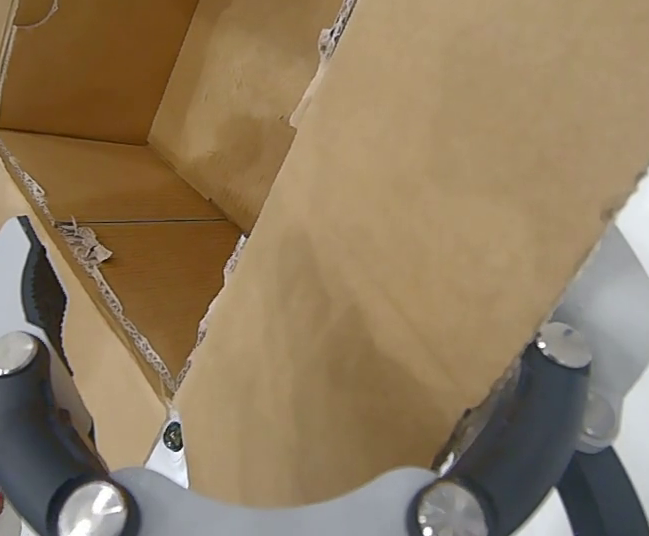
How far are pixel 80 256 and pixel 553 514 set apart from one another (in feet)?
1.01

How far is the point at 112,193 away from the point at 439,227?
12.62 inches

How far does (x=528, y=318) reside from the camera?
3.62 inches

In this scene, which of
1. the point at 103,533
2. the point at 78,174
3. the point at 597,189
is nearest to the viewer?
the point at 103,533

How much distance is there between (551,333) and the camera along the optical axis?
9.0 centimetres

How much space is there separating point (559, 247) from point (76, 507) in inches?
3.25

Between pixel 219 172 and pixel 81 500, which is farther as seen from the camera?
pixel 219 172

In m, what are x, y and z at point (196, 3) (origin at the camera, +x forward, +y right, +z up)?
(0.425, -0.126, 0.247)

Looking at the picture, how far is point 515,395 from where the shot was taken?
8.5 cm

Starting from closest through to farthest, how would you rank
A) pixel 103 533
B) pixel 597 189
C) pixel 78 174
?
pixel 103 533 → pixel 597 189 → pixel 78 174

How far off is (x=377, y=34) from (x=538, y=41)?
45 millimetres

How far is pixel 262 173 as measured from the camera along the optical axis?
0.39m

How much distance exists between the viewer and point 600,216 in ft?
0.27

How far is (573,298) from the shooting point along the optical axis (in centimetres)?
9.2

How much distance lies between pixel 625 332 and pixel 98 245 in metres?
0.28

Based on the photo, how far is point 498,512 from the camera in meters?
0.07

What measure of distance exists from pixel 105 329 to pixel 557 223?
0.741 feet

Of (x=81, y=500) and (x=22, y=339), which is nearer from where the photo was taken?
(x=81, y=500)

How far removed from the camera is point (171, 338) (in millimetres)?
260

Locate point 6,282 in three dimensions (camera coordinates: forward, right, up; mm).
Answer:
(96, -65, -4)

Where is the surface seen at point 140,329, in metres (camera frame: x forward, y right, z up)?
(0.256, -0.096, -0.035)

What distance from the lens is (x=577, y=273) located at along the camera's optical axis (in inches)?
3.39
